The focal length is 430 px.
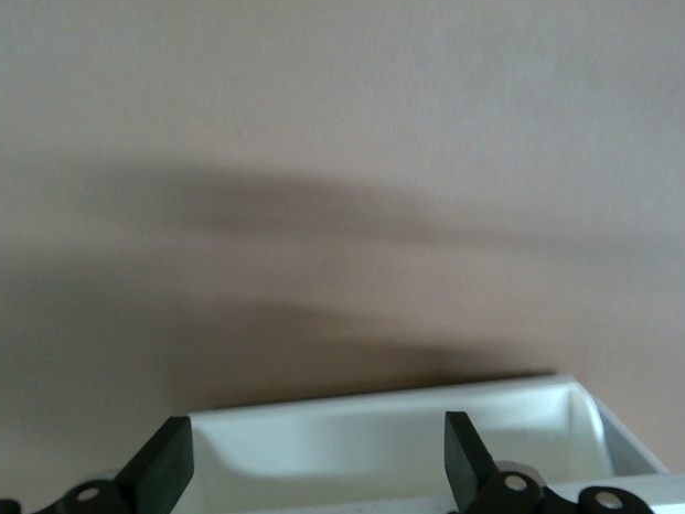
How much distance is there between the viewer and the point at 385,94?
0.759 ft

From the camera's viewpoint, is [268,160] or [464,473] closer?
[464,473]

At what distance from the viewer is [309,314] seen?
26.7 centimetres

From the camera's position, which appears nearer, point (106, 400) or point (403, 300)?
point (403, 300)

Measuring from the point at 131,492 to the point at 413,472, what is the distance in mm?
199

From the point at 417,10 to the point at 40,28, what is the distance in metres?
0.197

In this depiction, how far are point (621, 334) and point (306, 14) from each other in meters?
0.267

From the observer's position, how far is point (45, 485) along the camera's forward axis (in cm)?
30.4

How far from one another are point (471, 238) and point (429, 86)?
0.089 meters

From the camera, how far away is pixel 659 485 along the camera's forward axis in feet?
0.509

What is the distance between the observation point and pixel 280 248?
0.255 m

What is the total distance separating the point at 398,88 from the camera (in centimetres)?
23.1

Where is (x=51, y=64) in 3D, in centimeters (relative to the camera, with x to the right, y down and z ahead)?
(-15.6, -10.3, 23.0)

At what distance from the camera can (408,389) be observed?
0.279 metres

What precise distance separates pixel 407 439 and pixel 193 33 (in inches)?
10.32

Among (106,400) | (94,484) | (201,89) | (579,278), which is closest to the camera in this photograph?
(94,484)

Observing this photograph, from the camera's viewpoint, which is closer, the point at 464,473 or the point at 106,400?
the point at 464,473

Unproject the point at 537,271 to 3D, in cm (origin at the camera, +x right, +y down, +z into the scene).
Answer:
(11.8, 0.9, 25.7)

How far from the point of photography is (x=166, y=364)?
0.909 ft

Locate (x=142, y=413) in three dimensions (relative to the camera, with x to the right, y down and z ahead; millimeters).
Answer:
(-135, 105, 287)

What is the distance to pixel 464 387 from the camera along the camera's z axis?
26.6cm

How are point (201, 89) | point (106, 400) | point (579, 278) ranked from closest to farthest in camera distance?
1. point (201, 89)
2. point (579, 278)
3. point (106, 400)

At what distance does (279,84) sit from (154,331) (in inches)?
6.65
